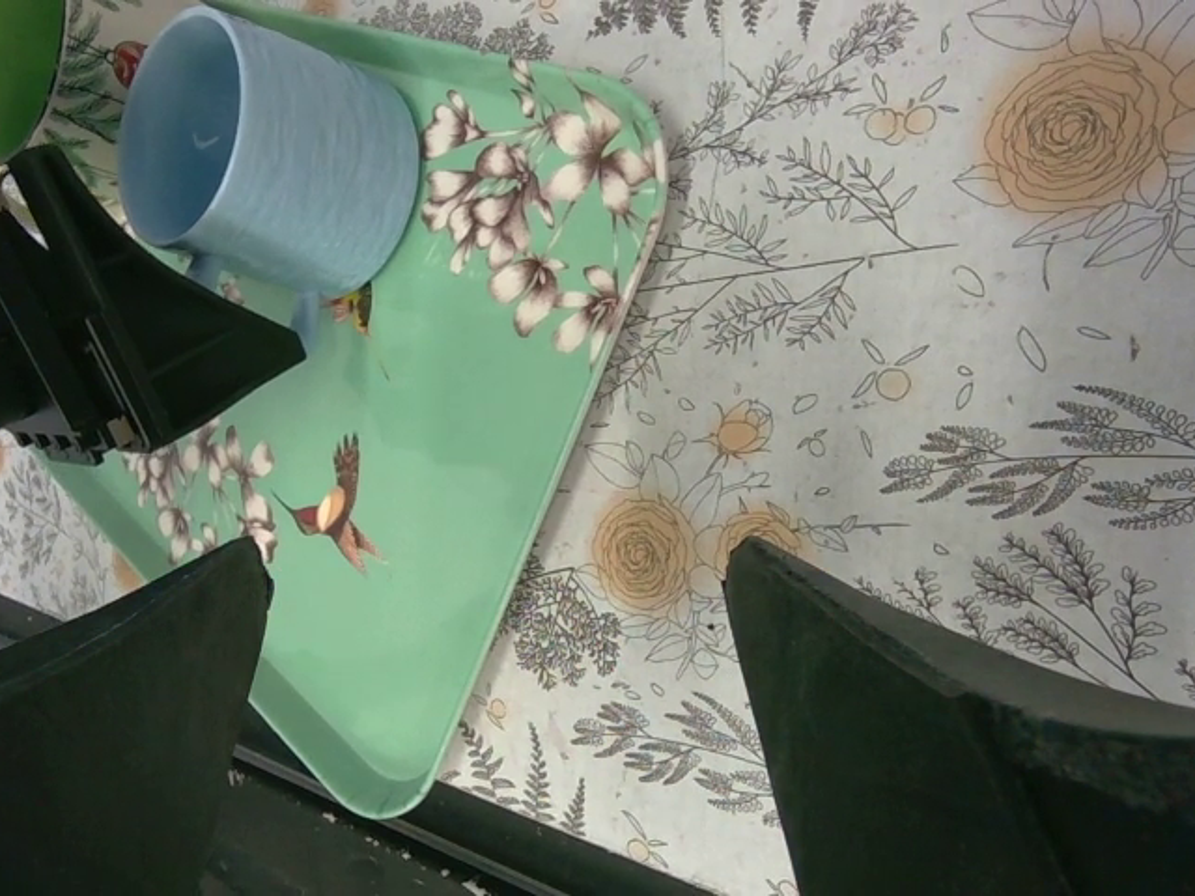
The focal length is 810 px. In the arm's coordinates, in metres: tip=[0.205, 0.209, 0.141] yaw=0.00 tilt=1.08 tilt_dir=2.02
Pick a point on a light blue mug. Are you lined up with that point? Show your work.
Light blue mug: pixel (267, 140)
Spot straight below the gripper: (767, 528)
Gap right in the picture ≈ -0.146 m
Gap up in the picture ≈ 0.138 m
Picture right, in the arm's axes = (cos(yaw), sin(yaw)) = (cos(0.00), sin(0.00)) = (1.000, 0.000)
Picture up, in the arm's axes = (-sin(yaw), cos(yaw)) = (0.000, 1.000)
Move = gap right × picture right + gap up × picture up = -0.146 × (1.000, 0.000) + 0.138 × (0.000, 1.000) = (-0.146, 0.138) m
New position = tip + move = (0.205, 0.209) + (-0.146, 0.138) = (0.059, 0.347) m
Distance to move = √((-0.146)² + 0.138²) = 0.201 m
Lined up (within 0.02 m)? 0.201 ≥ 0.02, so no
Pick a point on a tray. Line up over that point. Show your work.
Tray: pixel (428, 411)
Spot straight below the gripper: (767, 528)
Gap right in the picture ≈ -0.141 m
Gap up in the picture ≈ 0.046 m
Picture right, in the arm's axes = (cos(yaw), sin(yaw)) = (cos(0.00), sin(0.00)) = (1.000, 0.000)
Picture up, in the arm's axes = (-sin(yaw), cos(yaw)) = (0.000, 1.000)
Move = gap right × picture right + gap up × picture up = -0.141 × (1.000, 0.000) + 0.046 × (0.000, 1.000) = (-0.141, 0.046) m
New position = tip + move = (0.205, 0.209) + (-0.141, 0.046) = (0.064, 0.255) m
Distance to move = √((-0.141)² + 0.046²) = 0.148 m
Lined up to begin with (within 0.02 m)? 0.148 ≥ 0.02, so no
